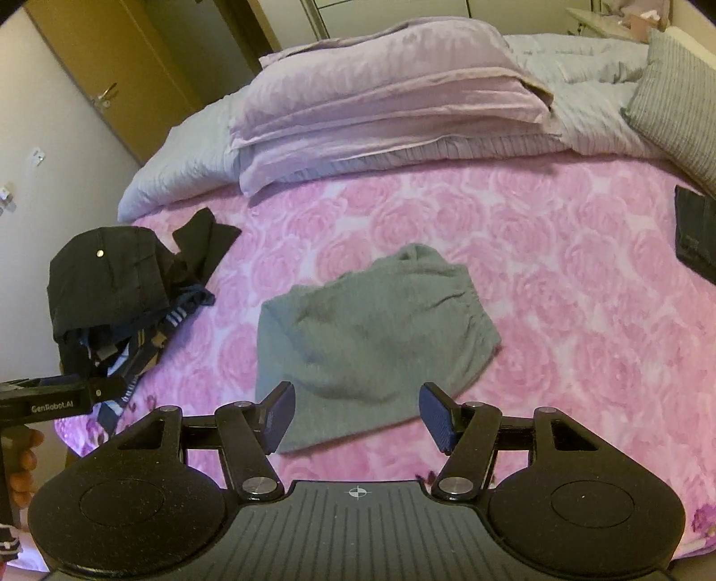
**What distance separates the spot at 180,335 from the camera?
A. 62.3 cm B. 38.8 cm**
A

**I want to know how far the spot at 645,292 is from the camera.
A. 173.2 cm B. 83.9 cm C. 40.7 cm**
C

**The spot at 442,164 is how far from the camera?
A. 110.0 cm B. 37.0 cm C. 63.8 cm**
C

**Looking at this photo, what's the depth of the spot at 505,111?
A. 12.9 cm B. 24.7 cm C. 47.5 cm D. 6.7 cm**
C

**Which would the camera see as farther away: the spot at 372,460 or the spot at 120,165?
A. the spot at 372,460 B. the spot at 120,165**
B

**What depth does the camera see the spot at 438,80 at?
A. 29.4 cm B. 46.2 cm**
B

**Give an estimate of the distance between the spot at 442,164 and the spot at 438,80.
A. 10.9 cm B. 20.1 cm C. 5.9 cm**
B

